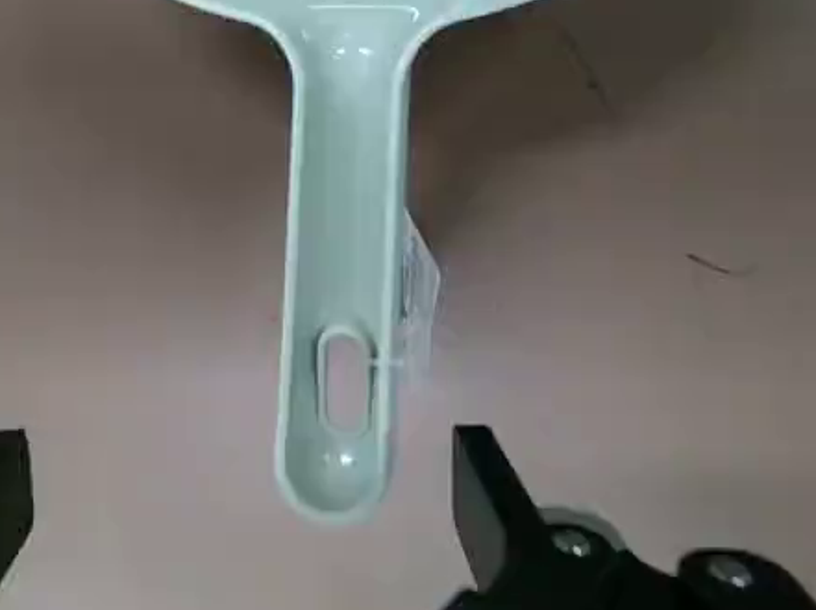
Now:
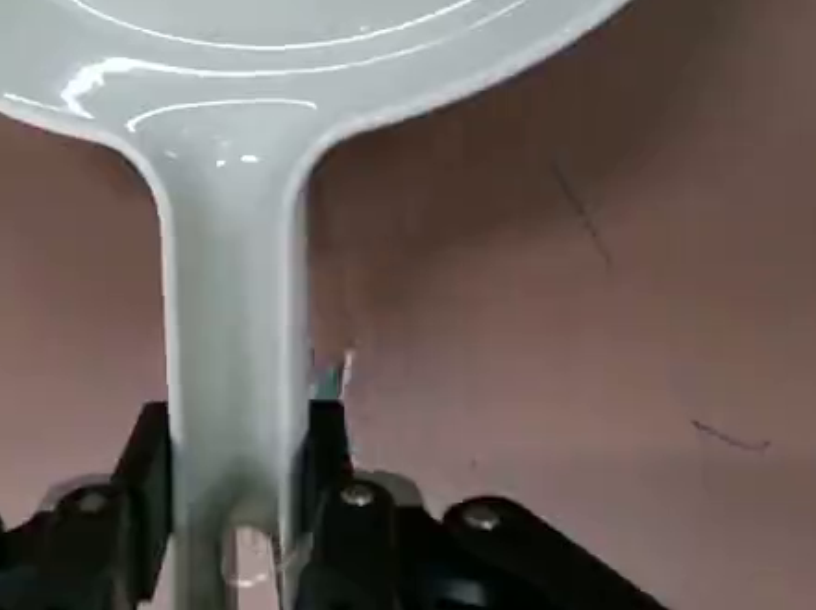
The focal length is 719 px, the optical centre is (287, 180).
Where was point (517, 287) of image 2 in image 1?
[535, 142]
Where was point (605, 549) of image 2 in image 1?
[615, 374]
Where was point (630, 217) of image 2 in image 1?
[631, 75]
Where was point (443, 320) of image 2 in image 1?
[472, 175]
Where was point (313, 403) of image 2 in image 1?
on the gripper
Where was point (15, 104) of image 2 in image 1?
out of view
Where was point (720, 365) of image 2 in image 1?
[711, 203]
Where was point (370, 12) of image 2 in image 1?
out of view
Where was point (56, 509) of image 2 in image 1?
on the gripper
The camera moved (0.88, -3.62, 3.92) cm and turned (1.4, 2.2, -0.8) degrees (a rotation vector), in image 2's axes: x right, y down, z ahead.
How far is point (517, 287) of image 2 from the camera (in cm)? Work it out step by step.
Match in image 1: (535, 142)
Lens distortion: small
With the camera's turn undone = (535, 142) rotated by (-1.4, -2.2, 0.8) degrees = (505, 163)
Parallax in y = 163 - 287 = -124 px
Pixels from centre = 163 - 180 = -17 px
Depth = (focal length * move down - pixels from centre * move ahead) / parallax = (719 * (-3.62) - (-17) * 3.92) / (-124) = (-2602.78 - (-66.64)) / (-124) = -2536.14 / (-124) = 20.5 cm
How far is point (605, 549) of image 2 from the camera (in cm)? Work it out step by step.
Match in image 1: (615, 374)
Lens distortion: small
With the camera's turn undone = (615, 374) rotated by (-1.4, -2.2, 0.8) degrees = (582, 394)
Parallax in y = 394 - 549 = -155 px
Pixels from centre = 394 - 180 = 214 px
Depth = (focal length * move down - pixels from centre * move ahead) / parallax = (719 * (-3.62) - 214 * 3.92) / (-155) = (-2602.78 - 838.88) / (-155) = -3441.66 / (-155) = 22.2 cm
